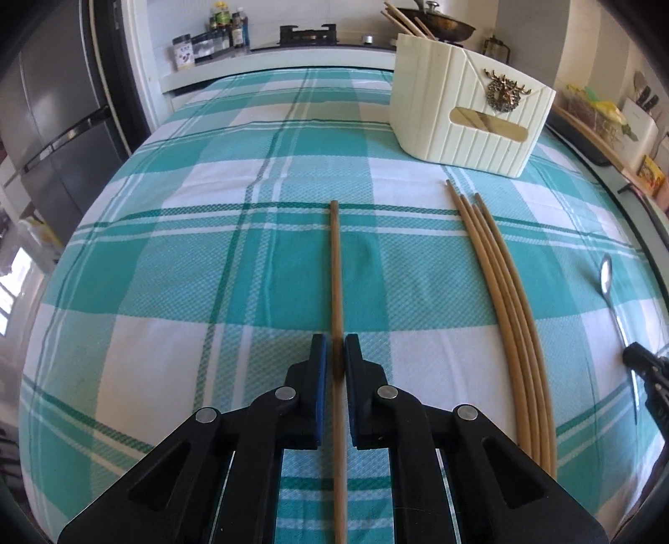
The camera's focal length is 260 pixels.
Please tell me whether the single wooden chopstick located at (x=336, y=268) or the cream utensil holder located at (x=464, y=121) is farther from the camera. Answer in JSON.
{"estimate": "cream utensil holder"}
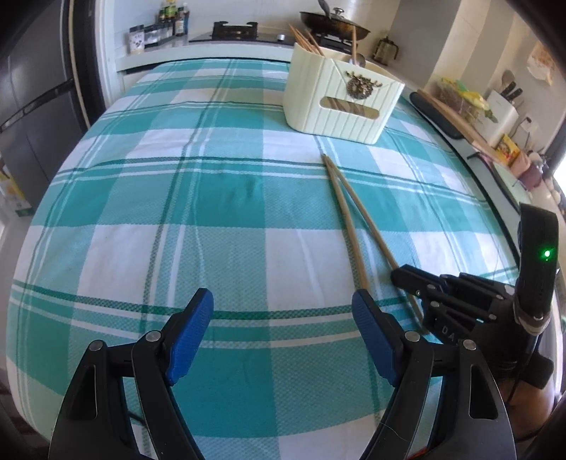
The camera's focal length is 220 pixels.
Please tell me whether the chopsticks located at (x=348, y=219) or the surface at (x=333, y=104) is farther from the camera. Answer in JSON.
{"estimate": "surface at (x=333, y=104)"}
